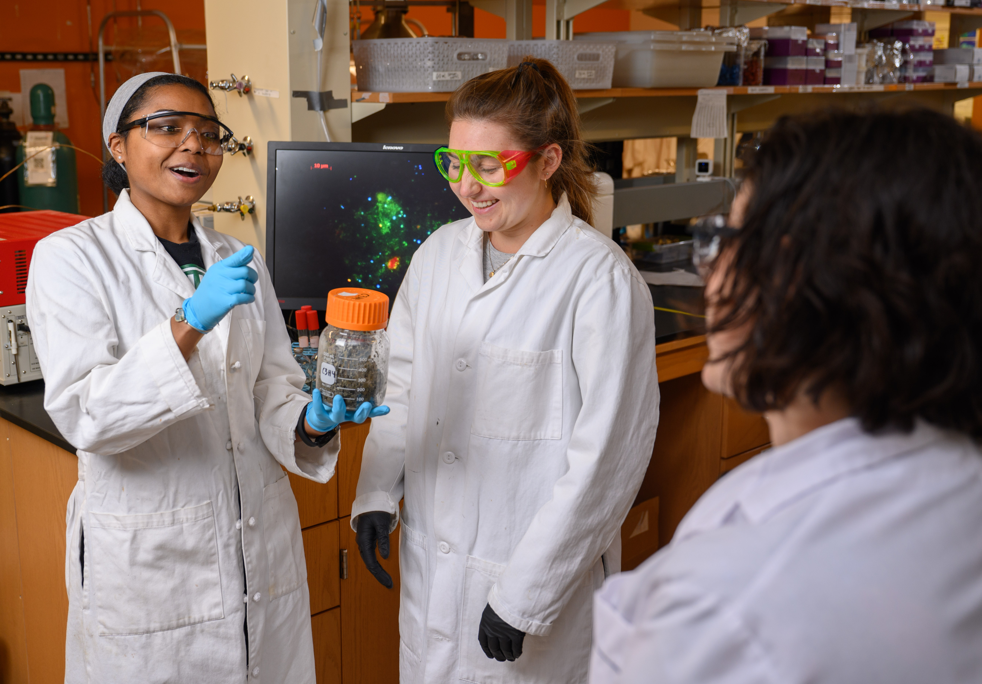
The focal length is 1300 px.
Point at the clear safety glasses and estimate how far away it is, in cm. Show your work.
Location: (185, 129)
Opposite edges: (127, 124), (237, 140)
Span in pixels = sqrt((237 - 127)^2 + (140 - 124)^2) = 111 px
Physical span: about 17.1 cm
Distance from the camera = focal length * physical span / span in pixels = 1300 * 17.1 / 111 = 200.3 cm
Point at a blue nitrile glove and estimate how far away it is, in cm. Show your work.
Location: (222, 290)
Opposite edges: (190, 326), (253, 250)
Span in pixels = sqrt((253 - 190)^2 + (326 - 250)^2) = 99 px
Physical span: about 13.8 cm
Distance from the camera = focal length * physical span / span in pixels = 1300 * 13.8 / 99 = 181.2 cm
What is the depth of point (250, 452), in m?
2.04
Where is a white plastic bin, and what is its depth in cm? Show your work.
Location: (666, 58)
Opposite edges: (573, 38), (734, 50)
Span in pixels = sqrt((734 - 573)^2 + (50 - 38)^2) = 161 px
Physical span: about 40.8 cm
Distance from the camera = focal length * physical span / span in pixels = 1300 * 40.8 / 161 = 329.4 cm
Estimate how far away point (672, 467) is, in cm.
324.6
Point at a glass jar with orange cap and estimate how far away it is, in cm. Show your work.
Location: (354, 347)
Opposite edges: (351, 410), (358, 288)
Span in pixels = sqrt((358 - 351)^2 + (410 - 288)^2) = 122 px
Physical span: about 18.1 cm
Distance from the camera = focal length * physical span / span in pixels = 1300 * 18.1 / 122 = 192.9 cm
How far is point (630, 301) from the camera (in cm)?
201.1
